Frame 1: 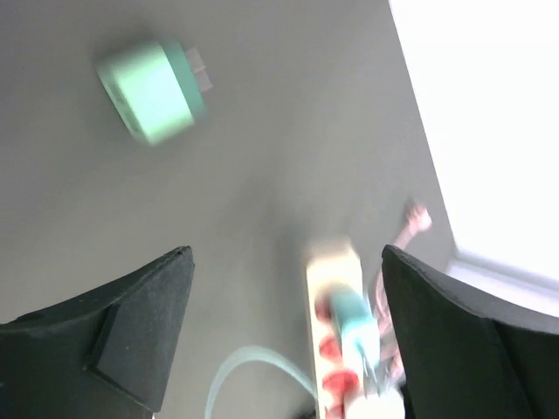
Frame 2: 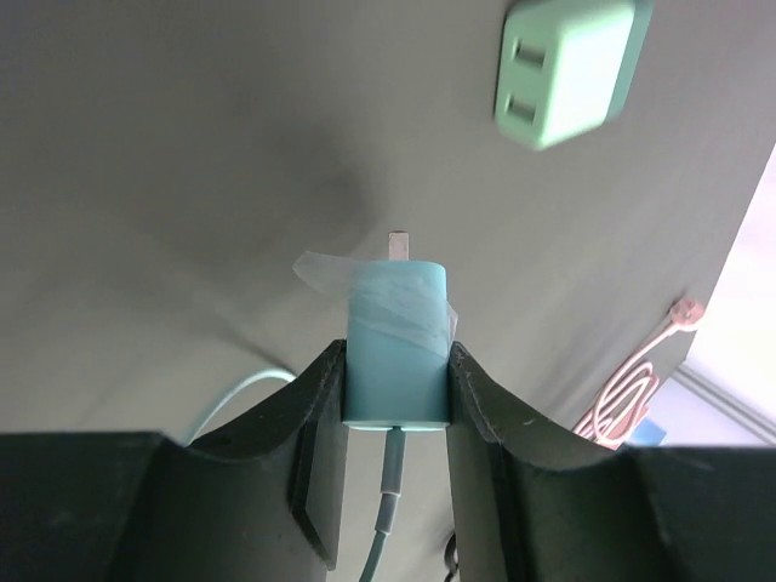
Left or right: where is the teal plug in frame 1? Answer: Left
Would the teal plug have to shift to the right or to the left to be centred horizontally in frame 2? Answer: Left
